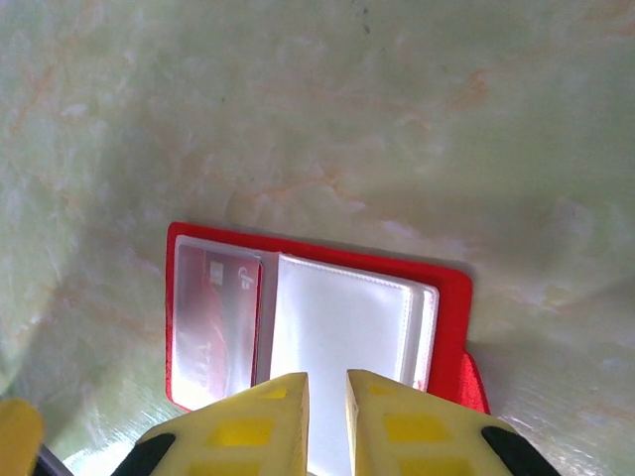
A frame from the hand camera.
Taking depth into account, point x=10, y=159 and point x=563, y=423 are 0.393 m apart.
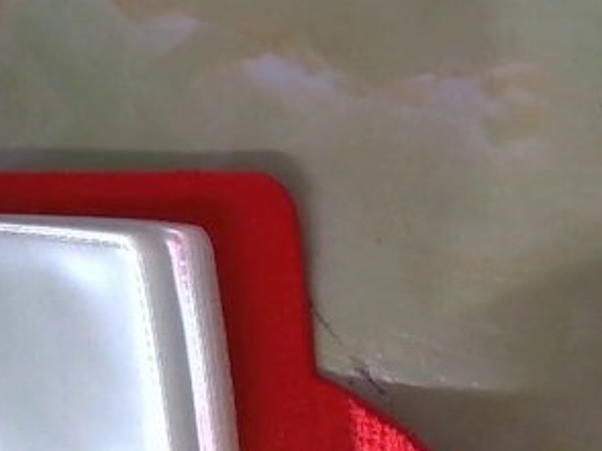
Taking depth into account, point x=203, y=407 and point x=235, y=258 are 0.021 m apart.
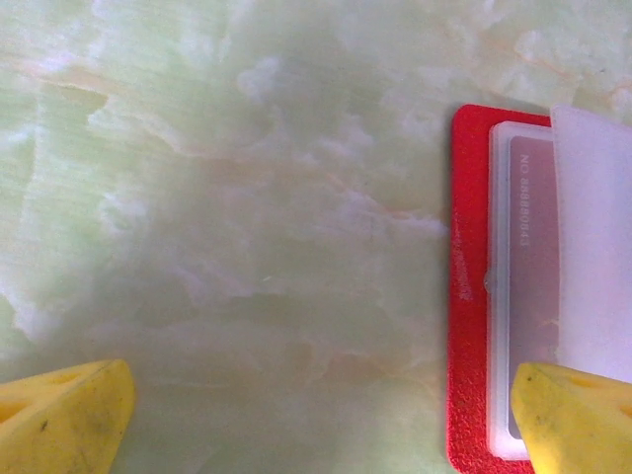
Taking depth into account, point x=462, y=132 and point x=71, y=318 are 0.121 m apart.
